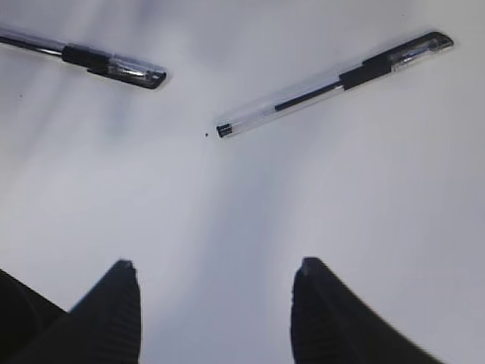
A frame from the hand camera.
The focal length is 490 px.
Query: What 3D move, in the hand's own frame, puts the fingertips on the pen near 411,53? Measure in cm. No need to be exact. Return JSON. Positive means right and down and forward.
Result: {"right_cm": 12, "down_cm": -2, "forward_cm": 20}
